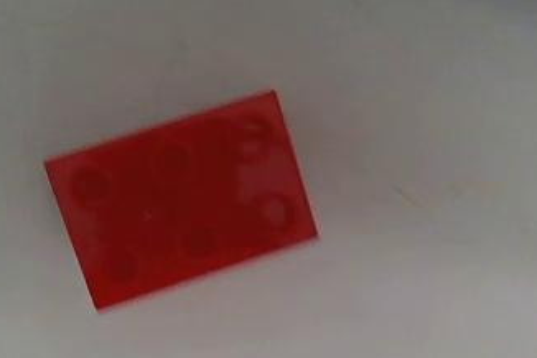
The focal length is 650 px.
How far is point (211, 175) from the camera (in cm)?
12.7
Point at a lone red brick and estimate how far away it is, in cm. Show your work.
Location: (182, 198)
Edges: (70, 236), (297, 162)
Span in pixels = sqrt((297 - 70)^2 + (236 - 162)^2) = 239 px
Physical span: about 4.7 cm
Distance = focal length * physical span / span in pixels = 650 * 4.7 / 239 = 12.8 cm
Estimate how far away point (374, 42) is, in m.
0.147
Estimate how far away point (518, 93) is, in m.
0.153
